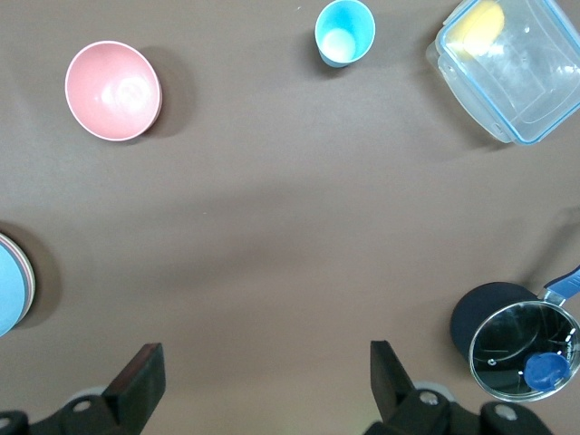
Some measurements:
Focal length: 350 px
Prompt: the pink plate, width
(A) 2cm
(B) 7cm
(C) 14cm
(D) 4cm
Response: C

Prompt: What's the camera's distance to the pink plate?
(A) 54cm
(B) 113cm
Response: A

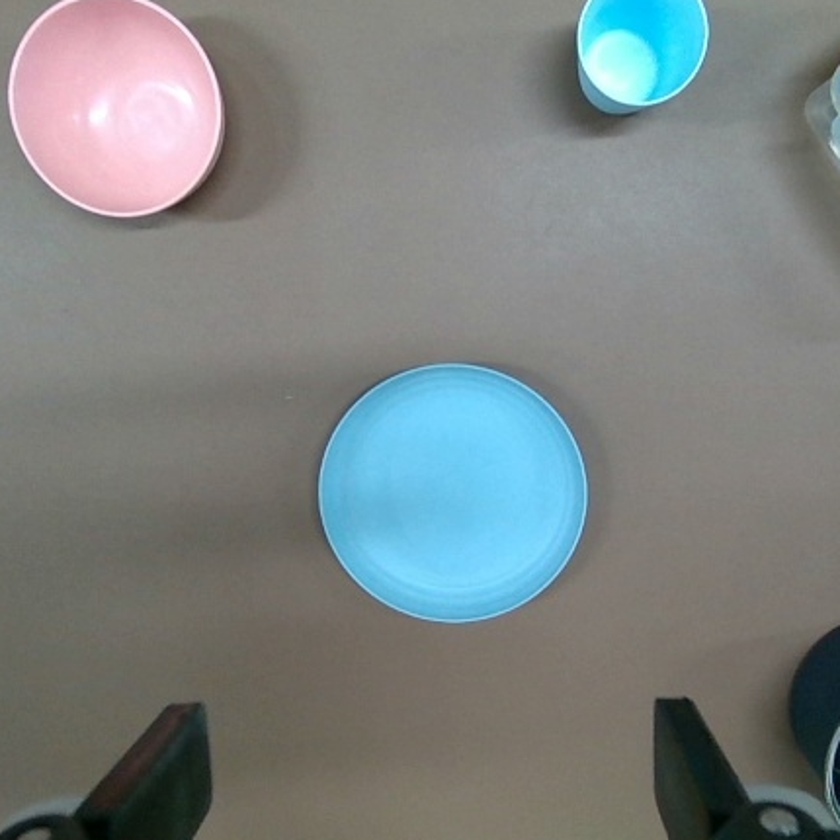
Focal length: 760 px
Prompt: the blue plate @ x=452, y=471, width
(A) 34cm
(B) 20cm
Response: B

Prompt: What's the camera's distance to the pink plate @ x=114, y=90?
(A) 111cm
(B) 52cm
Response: B

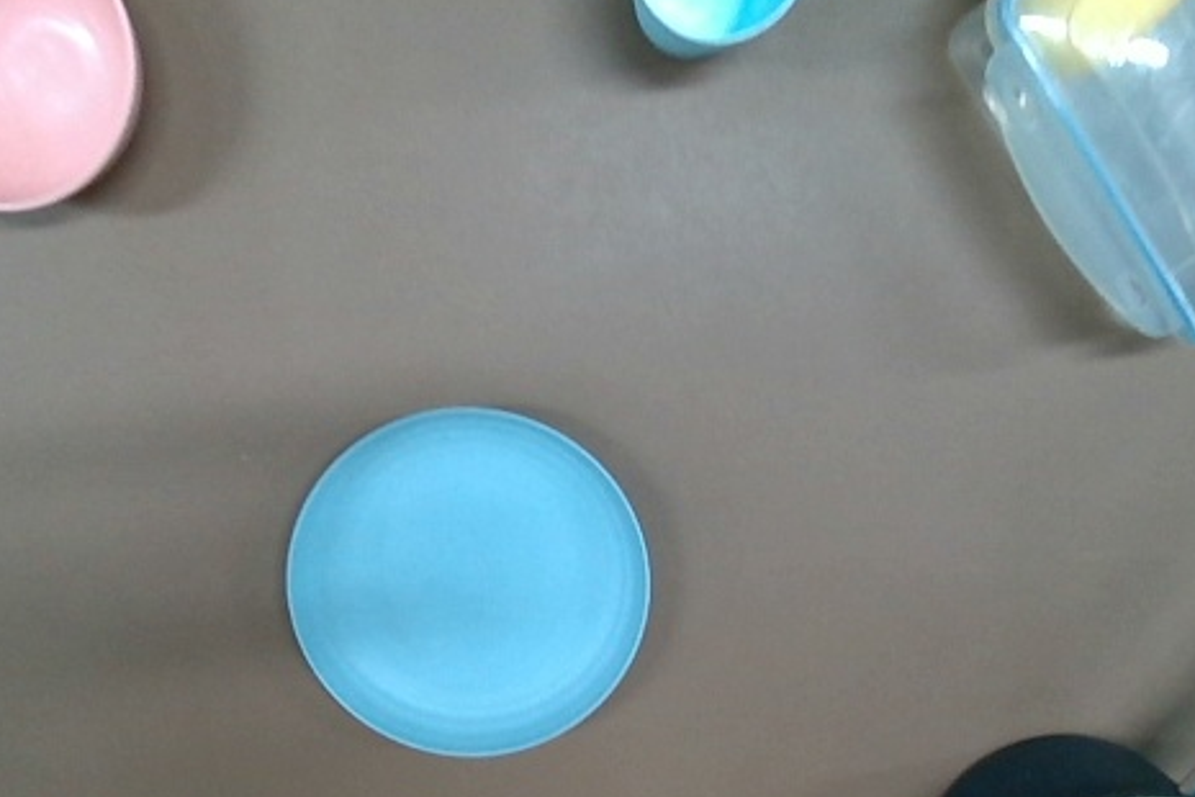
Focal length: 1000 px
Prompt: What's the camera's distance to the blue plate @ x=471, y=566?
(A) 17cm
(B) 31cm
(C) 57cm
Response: C

